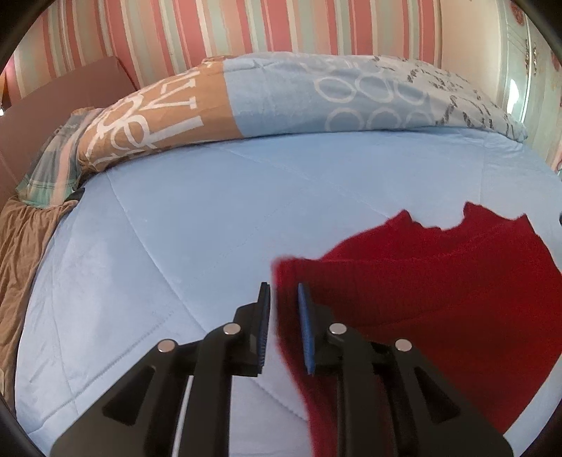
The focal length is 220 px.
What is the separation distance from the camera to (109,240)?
11.63 inches

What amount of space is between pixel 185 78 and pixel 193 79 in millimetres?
39

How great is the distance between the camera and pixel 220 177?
14.48 inches

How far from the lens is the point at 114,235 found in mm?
303

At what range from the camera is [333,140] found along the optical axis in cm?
41.9

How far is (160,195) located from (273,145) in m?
0.247

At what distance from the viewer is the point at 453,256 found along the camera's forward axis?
0.182m

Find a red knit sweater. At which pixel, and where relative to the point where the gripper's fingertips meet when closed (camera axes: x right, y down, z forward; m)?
(438, 299), offset (0.154, 0.032, 0.032)

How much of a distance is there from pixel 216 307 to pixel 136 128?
0.492 m

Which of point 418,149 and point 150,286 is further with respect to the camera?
point 418,149

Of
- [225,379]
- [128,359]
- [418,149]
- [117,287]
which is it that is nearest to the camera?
[225,379]

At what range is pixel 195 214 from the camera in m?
0.311

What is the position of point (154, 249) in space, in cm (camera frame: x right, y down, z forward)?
(-18.2, 2.7, 27.2)

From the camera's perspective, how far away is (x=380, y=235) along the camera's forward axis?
0.229 metres

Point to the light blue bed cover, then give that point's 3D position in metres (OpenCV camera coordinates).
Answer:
(175, 218), at (-0.166, -0.020, 0.311)

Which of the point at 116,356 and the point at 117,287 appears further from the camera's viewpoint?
the point at 117,287

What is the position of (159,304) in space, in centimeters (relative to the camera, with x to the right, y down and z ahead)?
(-14.4, 8.6, 21.5)

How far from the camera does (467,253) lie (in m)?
0.180

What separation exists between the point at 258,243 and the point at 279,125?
29.7 centimetres
